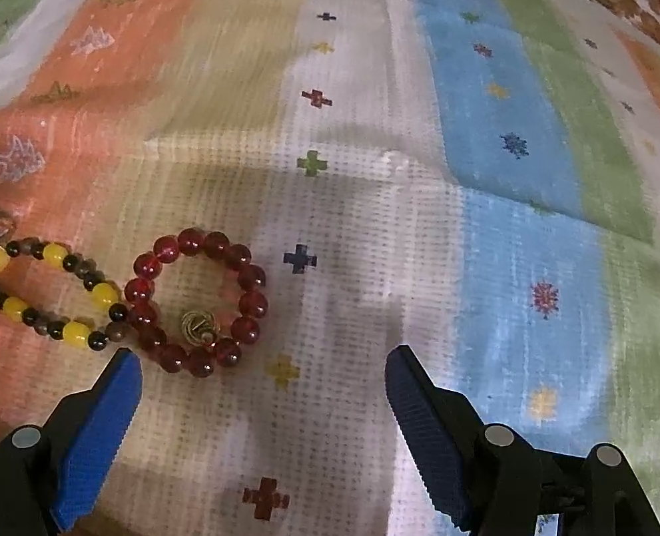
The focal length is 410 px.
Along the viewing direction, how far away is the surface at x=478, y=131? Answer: It's roughly 10.2 inches from the lens.
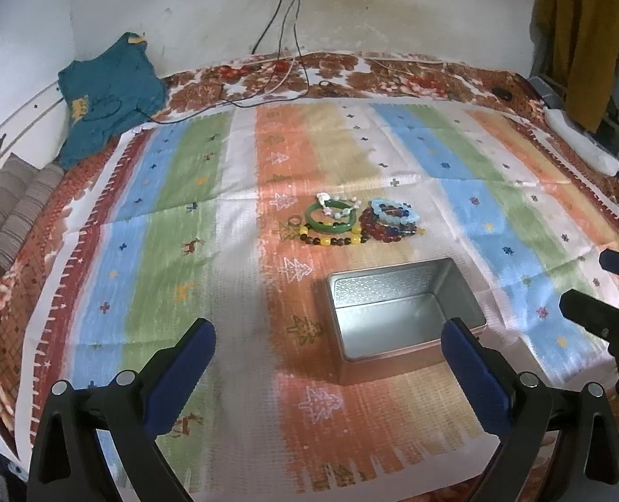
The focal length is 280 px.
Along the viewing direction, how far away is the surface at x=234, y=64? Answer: It's roughly 33.5 inches from the lens.
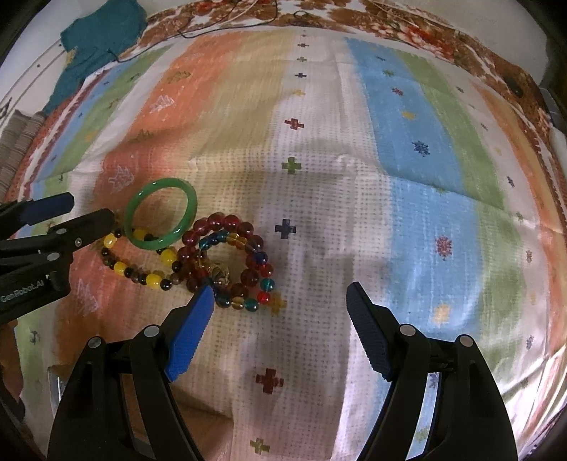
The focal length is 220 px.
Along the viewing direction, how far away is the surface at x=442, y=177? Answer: It's roughly 7.2 inches from the lens.
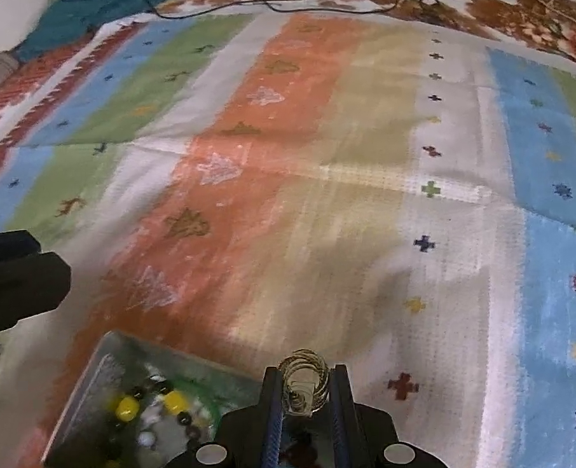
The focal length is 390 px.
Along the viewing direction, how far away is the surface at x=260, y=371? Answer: It's roughly 9.4 inches from the lens.
